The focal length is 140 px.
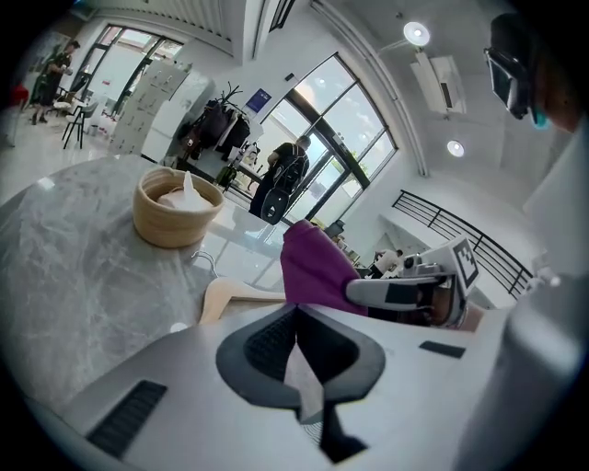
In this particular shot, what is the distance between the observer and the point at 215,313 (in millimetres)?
180

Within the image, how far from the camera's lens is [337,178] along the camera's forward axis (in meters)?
3.77

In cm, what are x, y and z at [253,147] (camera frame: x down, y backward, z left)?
(-171.3, -237.9, 75.7)

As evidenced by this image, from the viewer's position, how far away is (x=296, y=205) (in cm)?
384.9

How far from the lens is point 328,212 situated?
4.26 m

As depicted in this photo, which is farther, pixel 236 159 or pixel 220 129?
pixel 236 159

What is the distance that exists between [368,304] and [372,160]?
16.610 feet

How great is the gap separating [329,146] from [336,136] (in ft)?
1.04

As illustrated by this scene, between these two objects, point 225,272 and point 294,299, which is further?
point 225,272

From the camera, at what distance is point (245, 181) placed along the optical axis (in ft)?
8.14

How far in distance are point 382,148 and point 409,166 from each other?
4.823 feet

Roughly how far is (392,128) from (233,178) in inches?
194.28

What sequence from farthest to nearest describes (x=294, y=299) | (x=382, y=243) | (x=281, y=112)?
(x=382, y=243) → (x=281, y=112) → (x=294, y=299)

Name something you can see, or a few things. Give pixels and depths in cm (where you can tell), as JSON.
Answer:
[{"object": "glass doors", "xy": [345, 120]}, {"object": "backpack", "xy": [280, 175], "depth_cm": 154.2}]

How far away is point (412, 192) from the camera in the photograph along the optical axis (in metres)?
4.07

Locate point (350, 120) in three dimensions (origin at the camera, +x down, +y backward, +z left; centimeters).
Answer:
(-310.6, -296.5, -154.4)

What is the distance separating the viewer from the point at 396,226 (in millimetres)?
4267

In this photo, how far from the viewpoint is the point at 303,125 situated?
2.81 metres
